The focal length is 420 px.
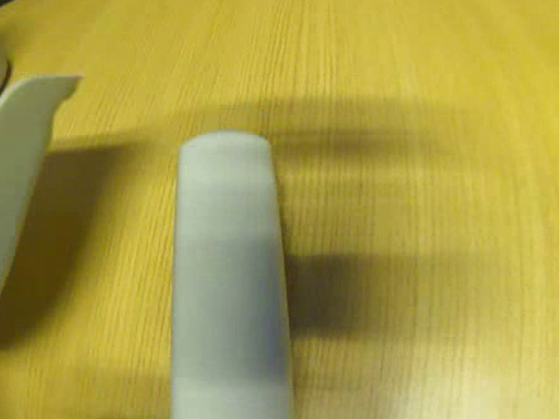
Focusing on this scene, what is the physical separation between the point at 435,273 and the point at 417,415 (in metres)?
0.063

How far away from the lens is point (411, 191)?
6.54 inches

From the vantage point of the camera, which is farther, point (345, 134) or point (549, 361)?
point (345, 134)

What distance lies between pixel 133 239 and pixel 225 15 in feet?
0.546

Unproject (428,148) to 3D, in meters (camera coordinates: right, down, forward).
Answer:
(0.067, -0.035, 0.174)

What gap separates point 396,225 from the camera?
6.32 inches

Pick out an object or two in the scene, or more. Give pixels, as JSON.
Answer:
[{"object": "broom", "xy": [230, 318]}]

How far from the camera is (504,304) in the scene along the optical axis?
143mm

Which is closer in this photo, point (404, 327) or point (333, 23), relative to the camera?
point (404, 327)

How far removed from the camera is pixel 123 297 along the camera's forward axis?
0.158m

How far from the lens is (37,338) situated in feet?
0.505

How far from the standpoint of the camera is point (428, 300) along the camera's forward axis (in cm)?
14.7

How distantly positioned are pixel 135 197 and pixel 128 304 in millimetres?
56

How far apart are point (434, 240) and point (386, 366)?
0.197 ft

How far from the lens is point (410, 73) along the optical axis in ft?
0.632

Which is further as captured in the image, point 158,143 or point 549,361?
point 158,143

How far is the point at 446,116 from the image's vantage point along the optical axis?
0.180 m

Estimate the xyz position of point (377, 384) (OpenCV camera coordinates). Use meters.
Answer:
(0.039, 0.071, 0.135)
